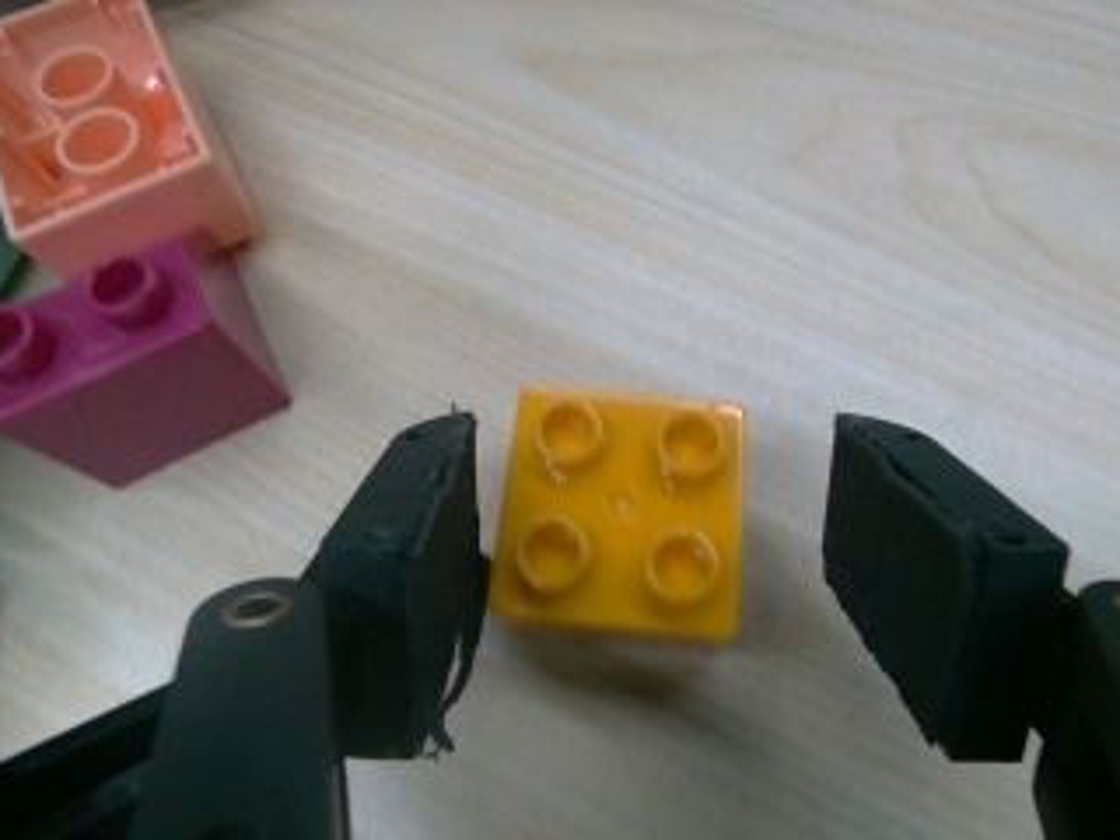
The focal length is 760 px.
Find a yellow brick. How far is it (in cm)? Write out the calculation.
Position in the image: (621, 512)
Edges: (503, 504), (740, 525)
Span in pixels = √((740 - 503)² + (525 - 504)²) = 238 px
True span ≈ 3.3 cm
Distance from the camera = focal length · true span / span in pixels = 760 · 3.3 / 238 = 10.5 cm
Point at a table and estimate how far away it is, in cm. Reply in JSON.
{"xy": [981, 194], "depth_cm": 14.1}
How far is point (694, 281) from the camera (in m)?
0.14
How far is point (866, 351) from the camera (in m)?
0.13
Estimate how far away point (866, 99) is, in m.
0.15
